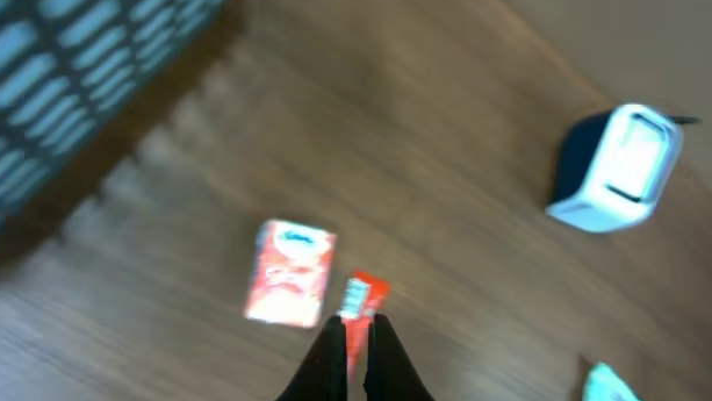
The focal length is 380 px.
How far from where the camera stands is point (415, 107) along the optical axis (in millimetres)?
388

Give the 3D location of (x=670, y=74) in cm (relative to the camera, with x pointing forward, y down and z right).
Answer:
(43.9, -14.9, 37.4)

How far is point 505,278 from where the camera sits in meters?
0.393

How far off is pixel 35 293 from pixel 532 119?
49.4 cm

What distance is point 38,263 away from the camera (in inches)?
10.07

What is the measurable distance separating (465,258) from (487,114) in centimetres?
16.5

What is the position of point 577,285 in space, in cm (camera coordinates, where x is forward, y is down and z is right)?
(42.8, 9.8, 25.6)

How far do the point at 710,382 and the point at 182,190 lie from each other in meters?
0.675

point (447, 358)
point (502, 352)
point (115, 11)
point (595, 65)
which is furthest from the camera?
point (595, 65)

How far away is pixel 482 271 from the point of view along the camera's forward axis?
38.4cm

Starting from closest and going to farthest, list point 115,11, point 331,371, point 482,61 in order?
point 331,371 → point 115,11 → point 482,61

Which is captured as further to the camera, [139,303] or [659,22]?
[659,22]

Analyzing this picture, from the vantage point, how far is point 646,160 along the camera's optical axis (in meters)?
0.388

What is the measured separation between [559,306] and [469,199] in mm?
161

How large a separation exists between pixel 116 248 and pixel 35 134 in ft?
0.366

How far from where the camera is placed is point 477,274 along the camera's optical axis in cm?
38.1

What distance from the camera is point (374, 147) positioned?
0.364 meters

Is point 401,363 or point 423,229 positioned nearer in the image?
point 401,363

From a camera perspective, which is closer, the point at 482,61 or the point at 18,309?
the point at 18,309

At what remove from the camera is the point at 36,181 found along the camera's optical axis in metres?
0.228

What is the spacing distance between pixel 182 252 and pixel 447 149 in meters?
0.268

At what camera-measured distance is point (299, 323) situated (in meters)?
0.285

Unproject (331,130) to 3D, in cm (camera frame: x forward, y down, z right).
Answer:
(35.0, -6.4, -2.2)
